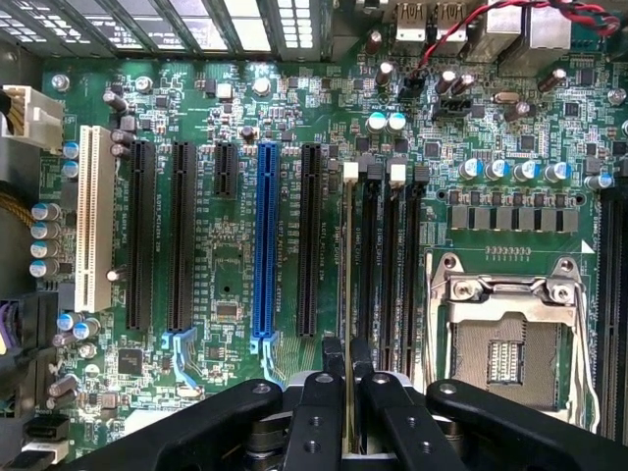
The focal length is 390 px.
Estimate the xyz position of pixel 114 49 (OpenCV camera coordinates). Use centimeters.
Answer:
(-9.5, -9.1, 18.2)

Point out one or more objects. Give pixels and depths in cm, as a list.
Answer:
- thin green ram stick (349, 255): 18.2 cm

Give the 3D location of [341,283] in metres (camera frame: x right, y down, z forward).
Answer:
(0.014, 0.021, 0.185)

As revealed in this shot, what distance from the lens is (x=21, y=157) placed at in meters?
0.183

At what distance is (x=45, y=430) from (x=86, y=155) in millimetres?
133

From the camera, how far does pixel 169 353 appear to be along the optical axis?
0.621 ft

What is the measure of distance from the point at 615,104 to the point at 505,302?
0.110 meters

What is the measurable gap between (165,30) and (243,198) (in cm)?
8.1

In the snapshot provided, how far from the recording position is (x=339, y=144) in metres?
0.187

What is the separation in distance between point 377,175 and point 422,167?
0.020 m

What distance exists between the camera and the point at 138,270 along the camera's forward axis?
0.592 feet

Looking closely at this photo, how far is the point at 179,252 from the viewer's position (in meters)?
0.179

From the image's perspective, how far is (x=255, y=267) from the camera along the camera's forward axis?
7.12 inches

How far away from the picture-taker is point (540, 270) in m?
0.184

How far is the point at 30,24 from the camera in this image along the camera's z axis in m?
0.162
